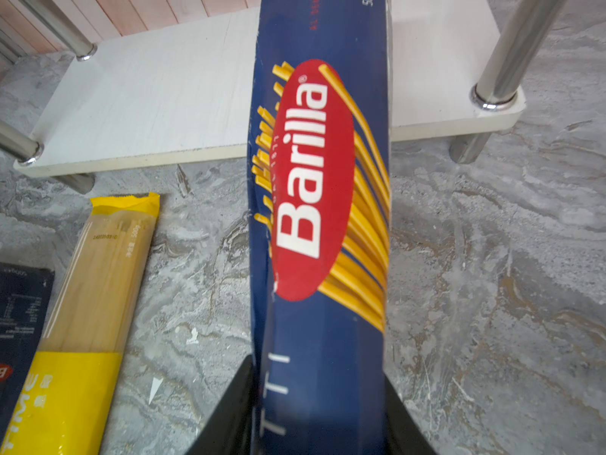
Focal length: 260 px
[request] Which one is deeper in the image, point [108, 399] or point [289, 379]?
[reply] Point [108, 399]
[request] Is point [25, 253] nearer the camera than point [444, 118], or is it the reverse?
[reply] Point [444, 118]
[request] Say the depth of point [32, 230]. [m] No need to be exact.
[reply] About 0.33 m
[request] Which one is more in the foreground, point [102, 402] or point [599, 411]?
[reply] Point [599, 411]
